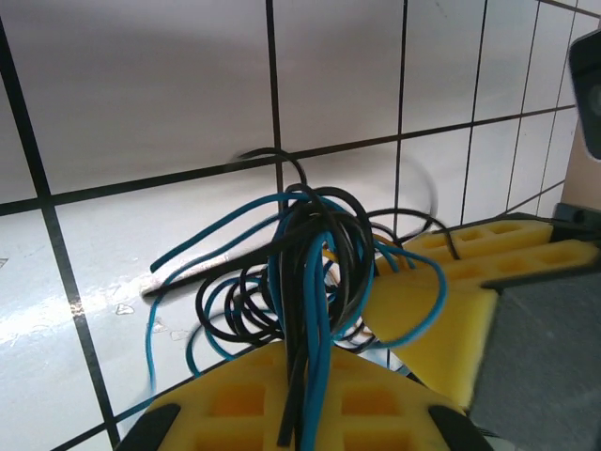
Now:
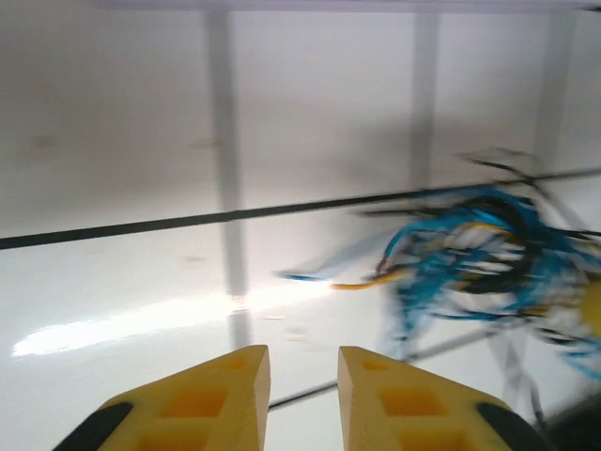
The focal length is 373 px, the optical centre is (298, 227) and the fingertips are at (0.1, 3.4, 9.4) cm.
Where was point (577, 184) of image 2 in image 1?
[427, 143]
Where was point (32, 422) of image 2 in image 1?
out of view
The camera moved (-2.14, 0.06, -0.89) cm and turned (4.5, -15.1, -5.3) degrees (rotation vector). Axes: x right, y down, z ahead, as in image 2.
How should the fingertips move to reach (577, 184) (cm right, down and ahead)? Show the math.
Same point in image 1: (427, 143)
Lens distortion: small, but there's too little parallax to triangulate reliably
Depth by eye ≈ 24.9 cm
Right of the camera ≈ 18.9 cm
Down from the camera ≈ -2.9 cm
From the fingertips = (right, down, depth) - fingertips = (18.9, -2.9, 24.9) - (0.1, 3.4, 9.4) = (18.8, -6.3, 15.5) cm
Between the fingers? no
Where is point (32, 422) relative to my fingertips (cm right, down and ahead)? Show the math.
Same point in image 1: out of view, so can't triangulate
Depth by eye ≈ 14.1 cm
Right of the camera ≈ -10.2 cm
Down from the camera ≈ 7.5 cm
From the fingertips = (right, down, depth) - fingertips = (-10.2, 7.5, 14.1) - (0.1, 3.4, 9.4) = (-10.3, 4.1, 4.7) cm
Between the fingers? no
